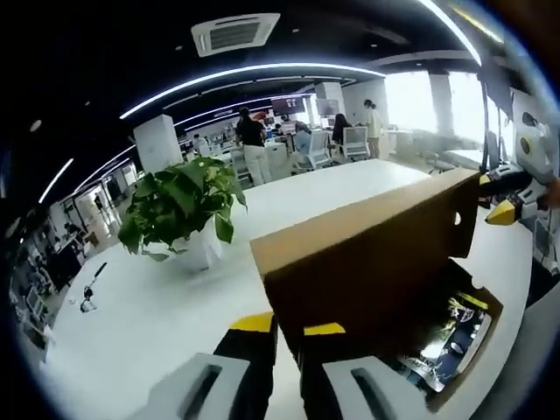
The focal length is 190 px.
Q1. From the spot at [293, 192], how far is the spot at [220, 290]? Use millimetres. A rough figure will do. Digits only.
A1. 559

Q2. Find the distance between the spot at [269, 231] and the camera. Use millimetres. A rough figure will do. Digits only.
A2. 579

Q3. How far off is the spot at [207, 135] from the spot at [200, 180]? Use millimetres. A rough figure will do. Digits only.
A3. 6176

